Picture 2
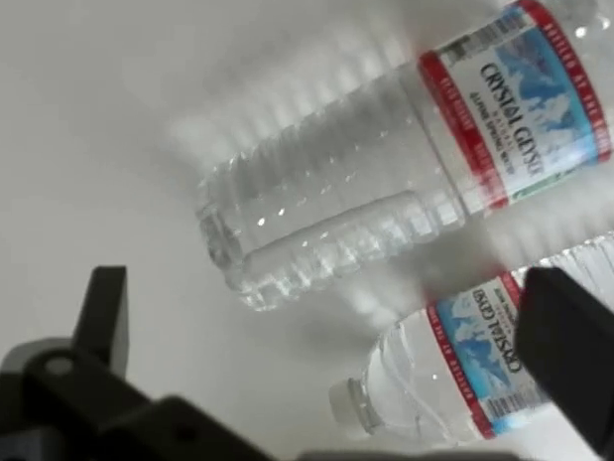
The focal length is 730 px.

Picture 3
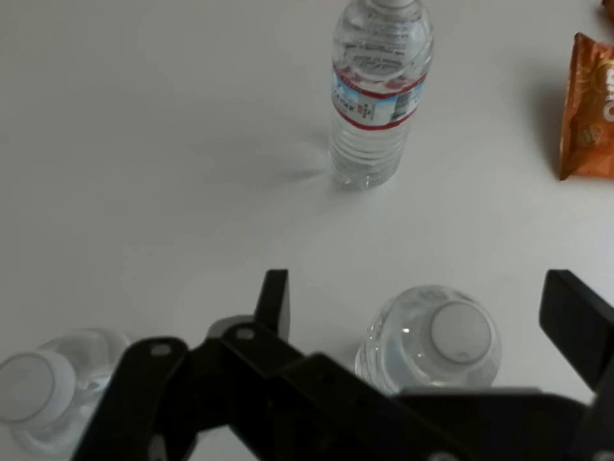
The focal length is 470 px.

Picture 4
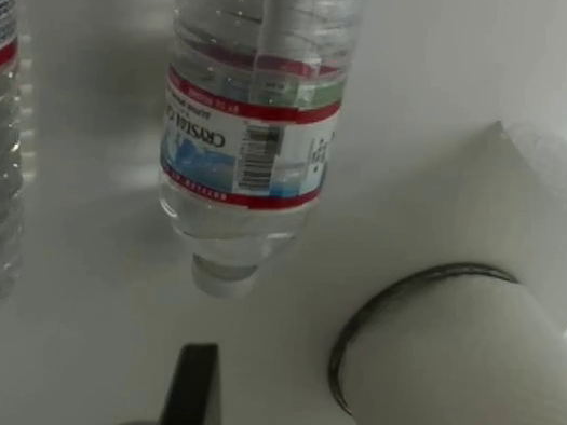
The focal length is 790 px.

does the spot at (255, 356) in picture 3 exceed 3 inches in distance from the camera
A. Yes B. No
A.
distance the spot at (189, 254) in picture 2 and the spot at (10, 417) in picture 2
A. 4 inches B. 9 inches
B.
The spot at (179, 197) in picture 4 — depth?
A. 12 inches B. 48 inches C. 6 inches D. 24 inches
A.
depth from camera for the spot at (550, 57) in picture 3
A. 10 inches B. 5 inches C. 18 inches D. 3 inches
C.
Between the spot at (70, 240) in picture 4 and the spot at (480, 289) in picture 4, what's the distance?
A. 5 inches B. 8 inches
B.
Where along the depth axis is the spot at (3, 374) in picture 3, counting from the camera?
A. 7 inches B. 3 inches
A.
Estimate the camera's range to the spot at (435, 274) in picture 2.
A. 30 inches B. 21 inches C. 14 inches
C.
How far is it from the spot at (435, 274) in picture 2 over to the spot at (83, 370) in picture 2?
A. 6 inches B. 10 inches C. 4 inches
B.
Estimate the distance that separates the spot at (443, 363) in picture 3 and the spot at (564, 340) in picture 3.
2 inches
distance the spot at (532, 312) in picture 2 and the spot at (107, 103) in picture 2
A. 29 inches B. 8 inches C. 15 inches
B.
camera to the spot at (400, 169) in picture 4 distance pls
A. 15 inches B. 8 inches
A.
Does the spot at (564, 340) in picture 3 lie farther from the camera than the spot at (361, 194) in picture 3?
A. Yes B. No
B.
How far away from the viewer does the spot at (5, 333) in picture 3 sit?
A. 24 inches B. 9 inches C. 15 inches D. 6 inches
C.
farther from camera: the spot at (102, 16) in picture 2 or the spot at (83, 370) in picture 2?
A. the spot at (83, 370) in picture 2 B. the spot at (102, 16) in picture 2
B.
